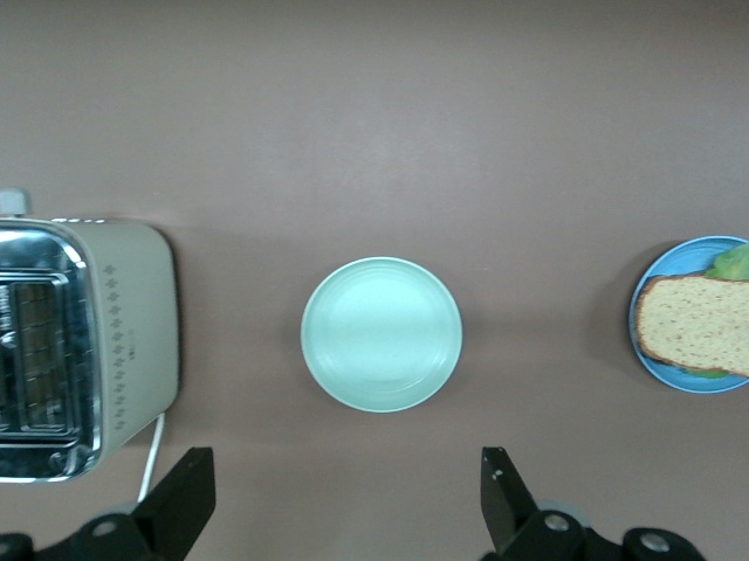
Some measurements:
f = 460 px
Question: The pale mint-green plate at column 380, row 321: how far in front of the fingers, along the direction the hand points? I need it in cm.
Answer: The pale mint-green plate at column 380, row 321 is 41.6 centimeters ahead.

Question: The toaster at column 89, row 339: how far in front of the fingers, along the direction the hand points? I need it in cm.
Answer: The toaster at column 89, row 339 is 24.9 centimeters ahead.

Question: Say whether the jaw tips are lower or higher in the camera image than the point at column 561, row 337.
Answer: The jaw tips are lower in the camera image.

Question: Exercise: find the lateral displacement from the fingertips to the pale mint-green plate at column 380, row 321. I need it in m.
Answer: Best guess: 0.013 meters to the right.

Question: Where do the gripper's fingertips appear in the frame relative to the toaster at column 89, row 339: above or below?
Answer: In the frame, the gripper's fingertips are below the toaster at column 89, row 339.

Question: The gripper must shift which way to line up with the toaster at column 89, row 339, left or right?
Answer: For the toaster at column 89, row 339, it's left.

